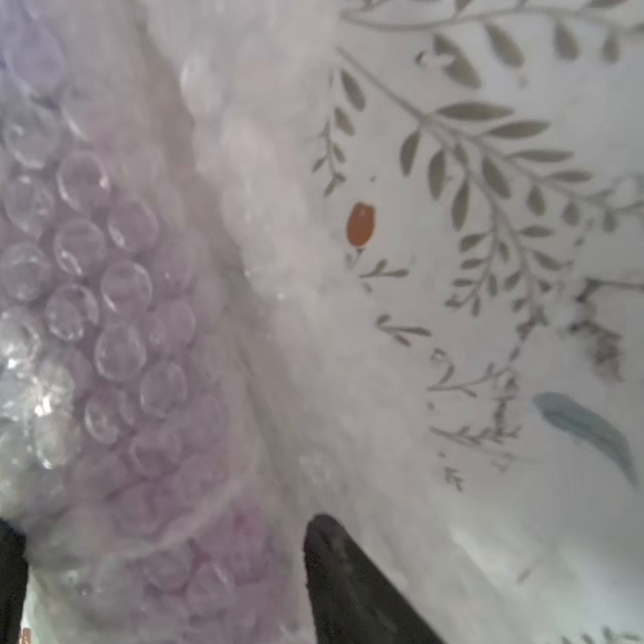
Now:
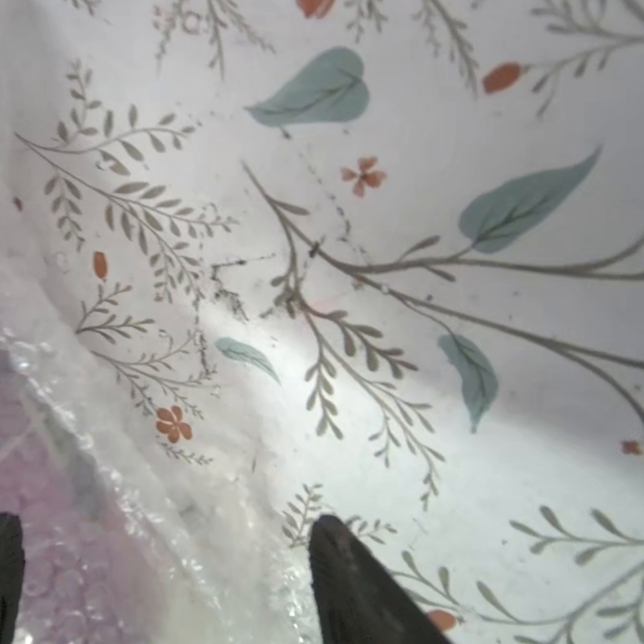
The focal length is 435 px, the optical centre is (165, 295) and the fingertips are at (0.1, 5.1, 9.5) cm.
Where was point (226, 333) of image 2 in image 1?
[564, 388]
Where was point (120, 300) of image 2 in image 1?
[378, 287]
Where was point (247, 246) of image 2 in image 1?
out of view
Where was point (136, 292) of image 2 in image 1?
[415, 283]
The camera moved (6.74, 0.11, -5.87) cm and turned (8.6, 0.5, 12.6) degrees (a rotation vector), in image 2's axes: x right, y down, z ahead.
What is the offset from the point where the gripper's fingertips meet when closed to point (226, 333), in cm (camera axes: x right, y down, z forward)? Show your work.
In image 1: (564, 388)
Lens distortion: small
Corrected for the turn = (564, 388) rotated by (-8.6, -0.5, -12.6) degrees = (586, 365)
Parallax in x = 586 - 226 = 360 px
Pixels from centre = 586 - 165 = 421 px
Depth = (focal length * move right - pixels from centre * move ahead) / parallax = (435 * 6.74 - 421 * (-5.87)) / 360 = (2931.9 - (-2471.27)) / 360 = 5403.17 / 360 = 15.0 cm
Right of the camera = (x - centre x) * depth / focal length = (226 - 165) * 15.0 / 435 = 2.1 cm
Down from the camera = (y - centre y) * depth / focal length = (333 - 295) * 15.0 / 435 = 1.3 cm
From the fingertips = (right, down, depth) - fingertips = (2.1, 1.3, 15.0) - (0.1, 5.1, 9.5) = (2.0, -3.8, 5.5) cm
Between the fingers? no
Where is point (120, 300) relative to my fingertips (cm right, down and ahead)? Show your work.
In image 1: (378, 287)
Lens distortion: small
Corrected for the turn = (378, 287) rotated by (-8.6, -0.5, -12.6) degrees = (374, 306)
Parallax in x = 374 - 120 = 254 px
Pixels from centre = 374 - 165 = 209 px
Depth = (focal length * move right - pixels from centre * move ahead) / parallax = (435 * 6.74 - 209 * (-5.87)) / 254 = (2931.9 - (-1226.83)) / 254 = 4158.73 / 254 = 16.4 cm
Right of the camera = (x - centre x) * depth / focal length = (120 - 165) * 16.4 / 435 = -1.7 cm
Down from the camera = (y - centre y) * depth / focal length = (300 - 295) * 16.4 / 435 = 0.2 cm
From the fingertips = (right, down, depth) - fingertips = (-1.7, 0.2, 16.4) - (0.1, 5.1, 9.5) = (-1.8, -4.9, 6.9) cm
Between the fingers? no
